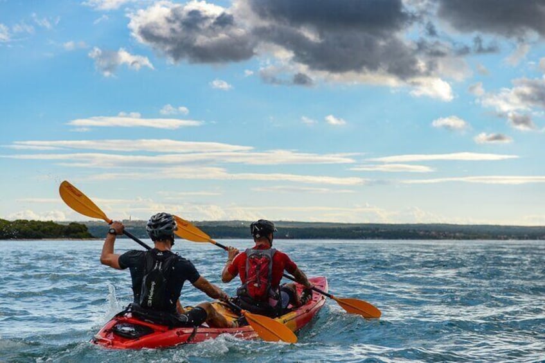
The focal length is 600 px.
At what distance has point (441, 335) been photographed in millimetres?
11625

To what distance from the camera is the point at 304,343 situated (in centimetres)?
1073

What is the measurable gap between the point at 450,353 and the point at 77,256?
3443 cm

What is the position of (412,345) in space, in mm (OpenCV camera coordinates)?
(2489, 2905, 10648)

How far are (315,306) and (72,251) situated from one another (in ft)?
130

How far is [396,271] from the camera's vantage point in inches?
1142

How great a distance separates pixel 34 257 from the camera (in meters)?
37.5

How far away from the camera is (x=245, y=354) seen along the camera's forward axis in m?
9.04

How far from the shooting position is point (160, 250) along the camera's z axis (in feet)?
27.0

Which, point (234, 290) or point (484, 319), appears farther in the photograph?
point (234, 290)

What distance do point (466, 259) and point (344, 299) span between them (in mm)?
30198

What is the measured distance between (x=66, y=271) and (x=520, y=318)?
18384mm

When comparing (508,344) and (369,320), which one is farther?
(369,320)

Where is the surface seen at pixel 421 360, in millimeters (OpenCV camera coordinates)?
(2345, 2816, 9469)

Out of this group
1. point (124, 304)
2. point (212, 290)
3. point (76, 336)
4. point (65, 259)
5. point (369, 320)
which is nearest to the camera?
point (212, 290)

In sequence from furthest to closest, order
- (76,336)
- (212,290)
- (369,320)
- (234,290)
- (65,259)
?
(65,259), (234,290), (369,320), (76,336), (212,290)

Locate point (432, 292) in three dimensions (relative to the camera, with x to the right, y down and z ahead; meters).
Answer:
(5.25, 3.62, 19.66)

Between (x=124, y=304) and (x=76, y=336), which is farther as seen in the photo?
(x=124, y=304)

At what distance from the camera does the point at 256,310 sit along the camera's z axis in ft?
35.3

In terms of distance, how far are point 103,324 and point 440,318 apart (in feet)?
24.4

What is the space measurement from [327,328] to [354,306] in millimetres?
1256

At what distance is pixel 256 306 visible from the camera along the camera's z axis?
10766mm

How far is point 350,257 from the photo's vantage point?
1656 inches
